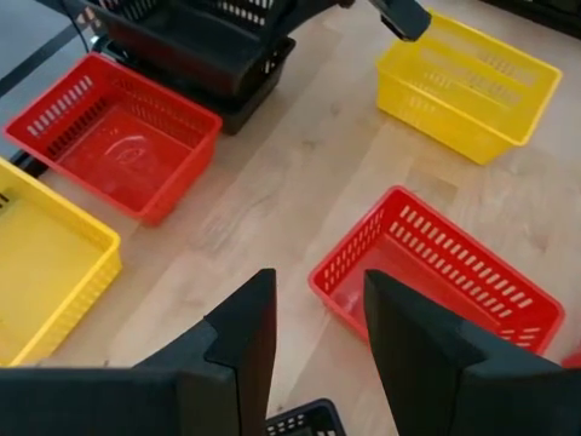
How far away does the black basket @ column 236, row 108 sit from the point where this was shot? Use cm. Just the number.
36.1

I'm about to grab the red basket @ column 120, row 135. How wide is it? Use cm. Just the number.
14.8

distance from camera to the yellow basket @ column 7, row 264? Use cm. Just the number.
32.2

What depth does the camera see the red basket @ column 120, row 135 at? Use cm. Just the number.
38.2

